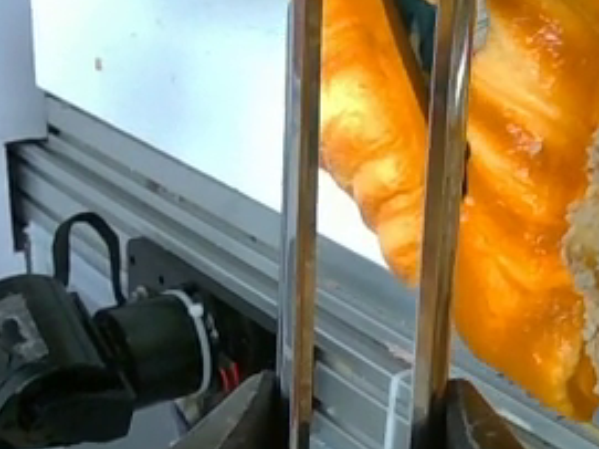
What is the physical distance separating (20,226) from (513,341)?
1.993 ft

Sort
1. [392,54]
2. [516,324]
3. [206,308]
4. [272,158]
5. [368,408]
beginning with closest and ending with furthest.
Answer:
1. [516,324]
2. [392,54]
3. [368,408]
4. [272,158]
5. [206,308]

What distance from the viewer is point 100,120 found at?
0.66 metres

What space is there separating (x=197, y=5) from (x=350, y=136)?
0.23m

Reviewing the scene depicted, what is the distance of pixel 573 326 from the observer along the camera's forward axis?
0.789ft

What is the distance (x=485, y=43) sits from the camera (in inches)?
10.85

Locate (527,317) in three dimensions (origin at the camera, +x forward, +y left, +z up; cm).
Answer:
(25.4, -6.8, -2.8)

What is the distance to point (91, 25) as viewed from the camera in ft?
2.00

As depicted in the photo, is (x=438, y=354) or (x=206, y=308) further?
(x=206, y=308)

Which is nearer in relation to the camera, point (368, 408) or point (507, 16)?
point (507, 16)

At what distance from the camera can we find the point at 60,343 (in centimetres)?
44.3

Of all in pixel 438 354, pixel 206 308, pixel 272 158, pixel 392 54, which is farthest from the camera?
pixel 206 308

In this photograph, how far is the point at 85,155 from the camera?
686mm

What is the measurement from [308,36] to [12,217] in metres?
0.67

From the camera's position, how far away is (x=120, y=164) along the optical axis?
0.64m

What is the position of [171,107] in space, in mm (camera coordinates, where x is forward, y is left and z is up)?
(538, 75, 69)

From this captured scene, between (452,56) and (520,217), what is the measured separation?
0.13m

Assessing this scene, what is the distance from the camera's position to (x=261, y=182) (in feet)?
1.54

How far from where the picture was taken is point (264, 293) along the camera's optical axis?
0.49m

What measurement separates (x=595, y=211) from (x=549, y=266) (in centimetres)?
7.0

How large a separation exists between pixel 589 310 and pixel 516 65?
8.2 cm

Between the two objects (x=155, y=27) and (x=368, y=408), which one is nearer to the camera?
(x=368, y=408)

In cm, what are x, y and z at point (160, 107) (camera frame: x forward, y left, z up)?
(54.9, 8.3, 7.0)
